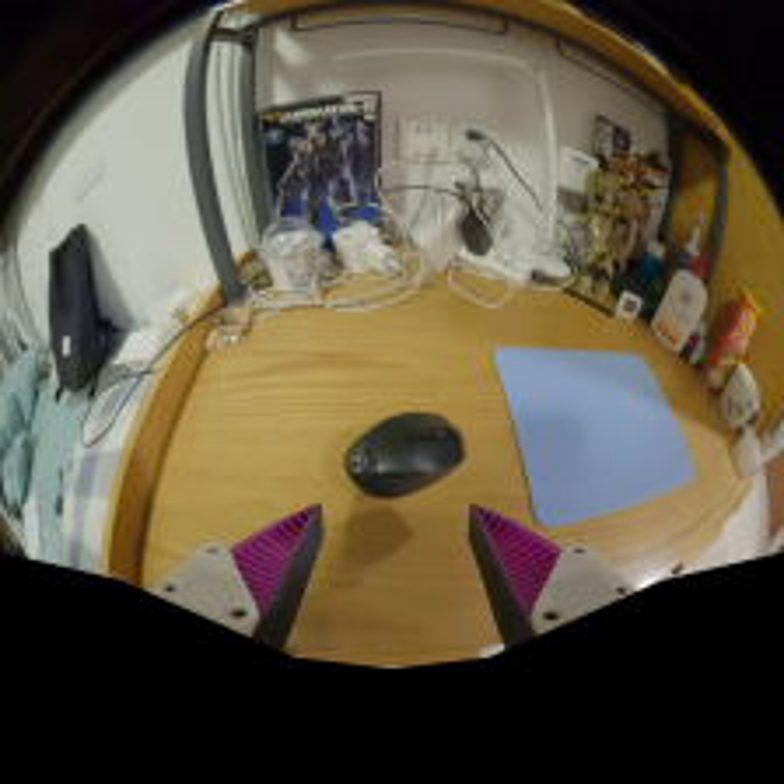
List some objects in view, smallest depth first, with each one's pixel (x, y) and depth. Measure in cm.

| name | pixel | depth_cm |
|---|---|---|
| black computer mouse | [400, 456] | 23.4 |
| blue mouse pad | [596, 432] | 27.4 |
| Gundam model box | [323, 155] | 36.0 |
| white wall socket | [418, 141] | 39.6 |
| white power adapter | [439, 239] | 40.8 |
| white power strip | [519, 274] | 41.5 |
| white power adapter | [351, 243] | 42.3 |

